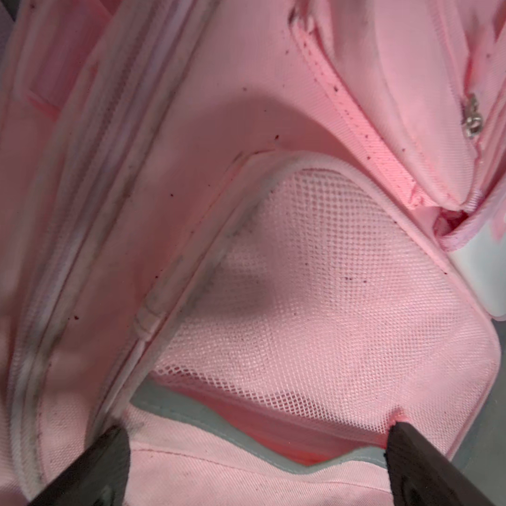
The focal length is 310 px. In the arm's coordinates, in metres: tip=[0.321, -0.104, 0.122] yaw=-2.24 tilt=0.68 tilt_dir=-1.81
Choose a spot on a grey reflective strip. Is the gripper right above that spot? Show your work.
Grey reflective strip: at (155, 399)
Spot straight below the gripper: (226, 418)
Gap right in the picture ~ -0.022 m
Gap up in the picture ~ 0.013 m
Picture right, in the arm's axes = (cos(yaw), sin(yaw)) = (cos(-2.24), sin(-2.24)) = (-0.620, -0.784)
Picture up, in the arm's axes = (-sin(yaw), cos(yaw)) = (0.784, -0.620)
Move = gap right * picture right + gap up * picture up = -0.022 * (-0.620, -0.784) + 0.013 * (0.784, -0.620) = (0.024, 0.009) m
Target = tip + move = (0.321, -0.104) + (0.024, 0.009) = (0.345, -0.095) m
Distance to move = sqrt(0.024**2 + 0.009**2) = 0.026 m
Lined up (within 0.02 m)? 0.026 >= 0.02, so no
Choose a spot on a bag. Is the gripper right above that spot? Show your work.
Bag: at (361, 188)
Spot straight below the gripper: (226, 418)
Gap right in the picture ~ 0.043 m
Gap up in the picture ~ 0.073 m
Picture right, in the arm's axes = (cos(yaw), sin(yaw)) = (cos(-2.24), sin(-2.24)) = (-0.620, -0.784)
Picture up, in the arm's axes = (-sin(yaw), cos(yaw)) = (0.784, -0.620)
Move = gap right * picture right + gap up * picture up = 0.043 * (-0.620, -0.784) + 0.073 * (0.784, -0.620) = (0.031, -0.079) m
Target = tip + move = (0.321, -0.104) + (0.031, -0.079) = (0.352, -0.183) m
Distance to move = sqrt(0.031**2 + (-0.079)**2) = 0.085 m
Lined up (within 0.02 m)? 0.085 >= 0.02, so no
